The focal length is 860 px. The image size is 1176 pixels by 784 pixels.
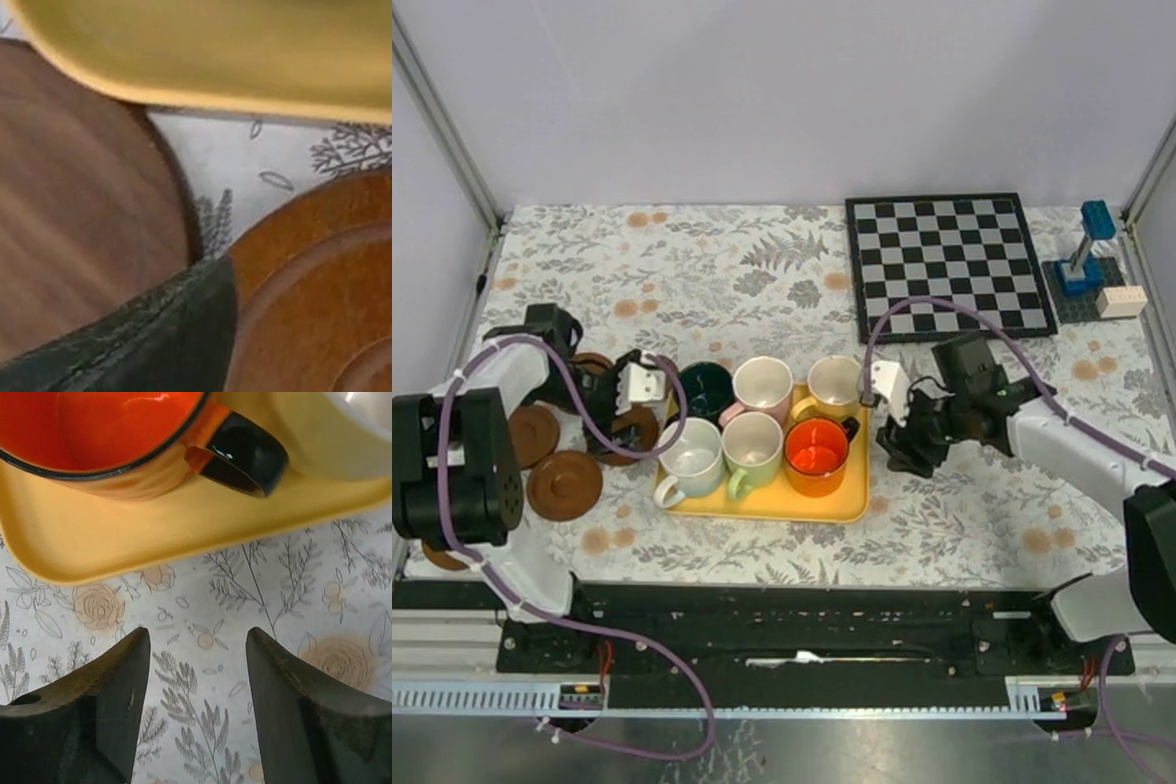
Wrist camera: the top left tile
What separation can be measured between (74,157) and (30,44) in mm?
26

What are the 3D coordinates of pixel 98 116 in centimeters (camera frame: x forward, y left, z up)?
(19.2, 1.9, 1.7)

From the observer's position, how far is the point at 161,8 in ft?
0.61

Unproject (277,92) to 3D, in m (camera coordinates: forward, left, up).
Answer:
(0.175, -0.017, 0.021)

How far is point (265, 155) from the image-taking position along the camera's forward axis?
18.6cm

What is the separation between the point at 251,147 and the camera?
0.613ft

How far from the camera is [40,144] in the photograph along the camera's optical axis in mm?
198

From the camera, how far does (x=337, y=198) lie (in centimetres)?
17.0

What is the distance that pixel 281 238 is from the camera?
0.17m

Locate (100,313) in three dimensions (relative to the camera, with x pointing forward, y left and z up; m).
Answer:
(0.199, 0.019, -0.025)

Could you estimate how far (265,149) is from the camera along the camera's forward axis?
186mm

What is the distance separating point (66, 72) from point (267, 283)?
2.28 inches

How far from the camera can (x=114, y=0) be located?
0.19 meters

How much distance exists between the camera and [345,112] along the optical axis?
0.541ft
